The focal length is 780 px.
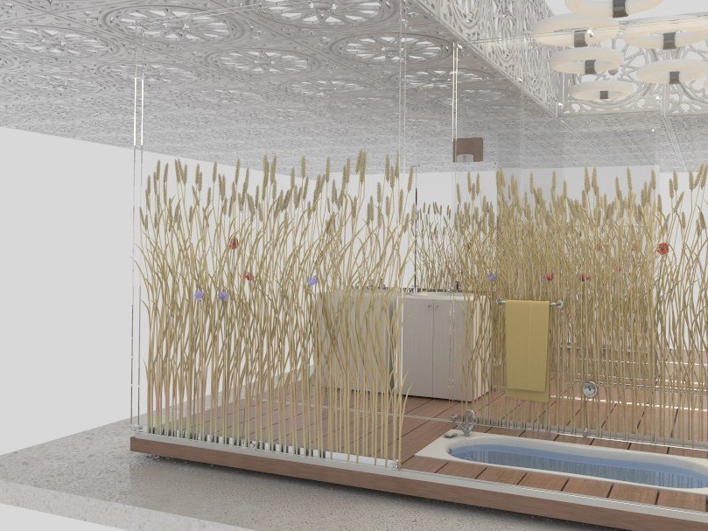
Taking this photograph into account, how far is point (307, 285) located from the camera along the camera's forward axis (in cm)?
438

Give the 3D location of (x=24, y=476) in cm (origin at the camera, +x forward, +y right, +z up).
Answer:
(456, -192, -123)

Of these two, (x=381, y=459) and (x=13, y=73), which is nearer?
(x=381, y=459)

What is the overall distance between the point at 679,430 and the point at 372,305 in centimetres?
210

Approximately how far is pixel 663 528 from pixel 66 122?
30.0 ft

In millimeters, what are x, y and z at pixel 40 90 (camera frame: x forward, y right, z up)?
(8131, -3305, 1846)

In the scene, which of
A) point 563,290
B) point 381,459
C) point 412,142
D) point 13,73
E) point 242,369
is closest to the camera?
point 381,459

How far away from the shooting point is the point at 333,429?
4.33 meters

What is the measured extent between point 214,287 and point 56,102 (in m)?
5.31

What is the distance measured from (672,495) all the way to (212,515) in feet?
7.50

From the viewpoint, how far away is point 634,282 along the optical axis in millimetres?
4832

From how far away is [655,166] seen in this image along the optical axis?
15.6 ft

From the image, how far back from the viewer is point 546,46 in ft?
16.5

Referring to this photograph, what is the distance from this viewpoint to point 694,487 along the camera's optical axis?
4116mm

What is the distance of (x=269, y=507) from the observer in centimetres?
408

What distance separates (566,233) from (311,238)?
1.73m

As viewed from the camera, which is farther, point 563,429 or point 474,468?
point 563,429

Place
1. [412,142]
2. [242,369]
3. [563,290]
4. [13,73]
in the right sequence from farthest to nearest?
1. [13,73]
2. [412,142]
3. [563,290]
4. [242,369]

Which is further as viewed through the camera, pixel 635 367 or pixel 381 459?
pixel 635 367

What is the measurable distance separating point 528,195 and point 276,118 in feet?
5.78

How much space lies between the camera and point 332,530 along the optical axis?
3.77 meters

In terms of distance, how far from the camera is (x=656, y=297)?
188 inches

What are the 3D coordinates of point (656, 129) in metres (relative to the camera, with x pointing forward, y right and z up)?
(4.75, 1.86, 0.83)
